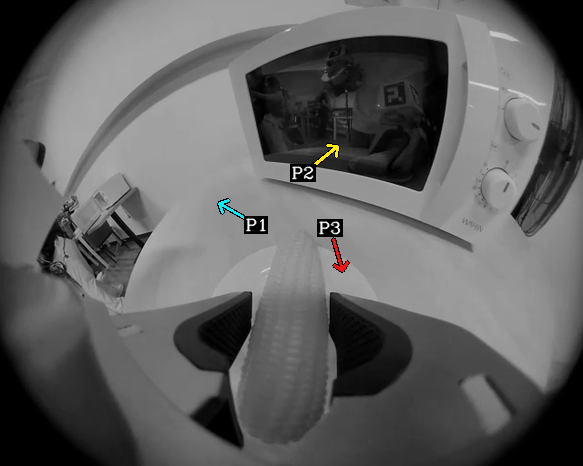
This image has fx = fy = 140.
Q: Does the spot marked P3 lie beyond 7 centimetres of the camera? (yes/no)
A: Yes.
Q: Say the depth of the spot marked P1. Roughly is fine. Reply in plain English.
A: It's roughly 28 centimetres from the lens.
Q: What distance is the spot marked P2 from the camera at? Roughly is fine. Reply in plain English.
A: 17 centimetres or so.
